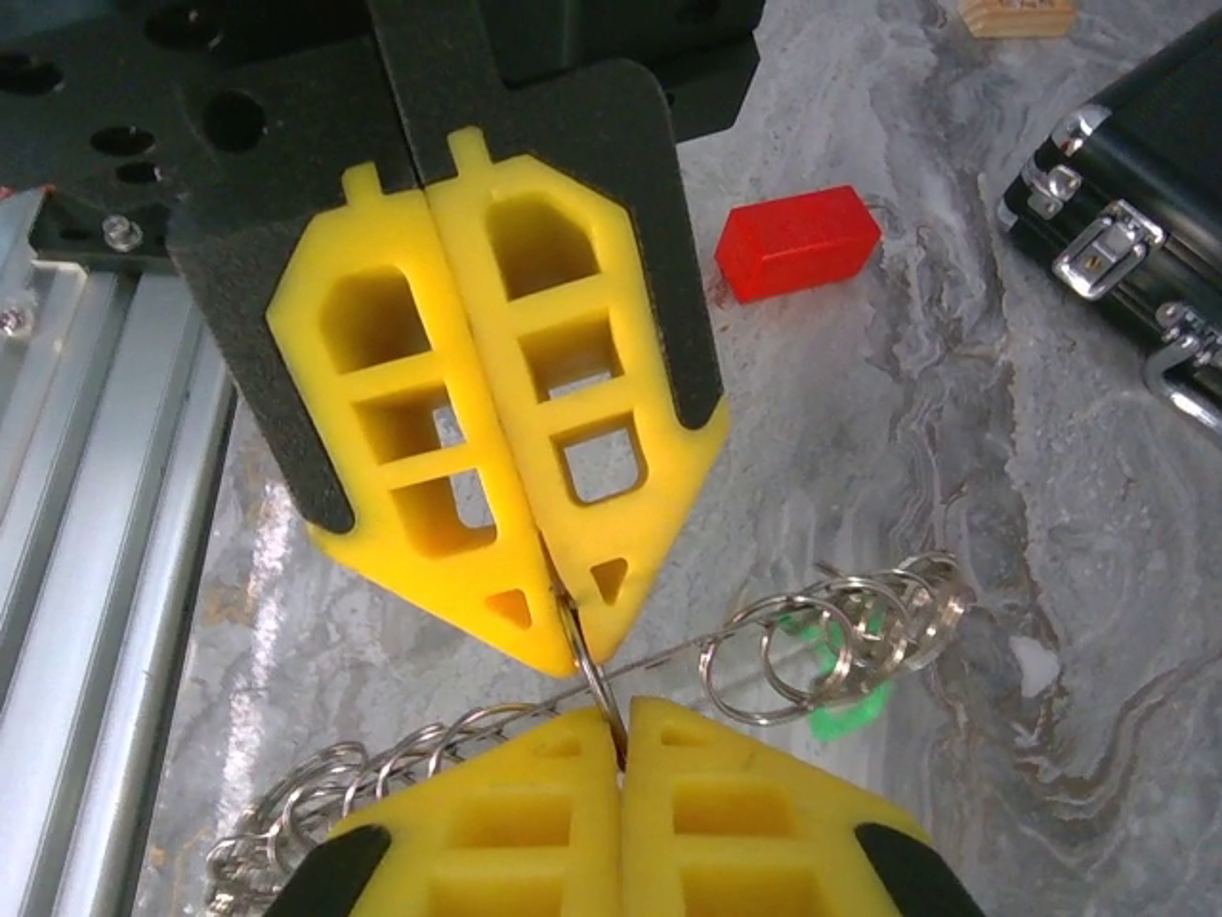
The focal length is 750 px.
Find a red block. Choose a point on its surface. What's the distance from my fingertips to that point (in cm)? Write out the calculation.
Where the fingertips would meet: at (622, 741), depth: about 9.3 cm
Red block: at (808, 239), depth: about 30.5 cm
Ahead = object depth - fingertip depth = 30.5 - 9.3 = 21.2 cm
Right of the fingertips: about 7.9 cm
Down from the fingertips: about -12.6 cm
Straight-line distance = sqrt(ahead^2 + right^2 + down^2) = sqrt(21.2^2 + 7.9^2 + (-12.6)^2) = 25.9 cm
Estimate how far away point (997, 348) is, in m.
0.33
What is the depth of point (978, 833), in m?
0.24
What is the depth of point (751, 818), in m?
0.07
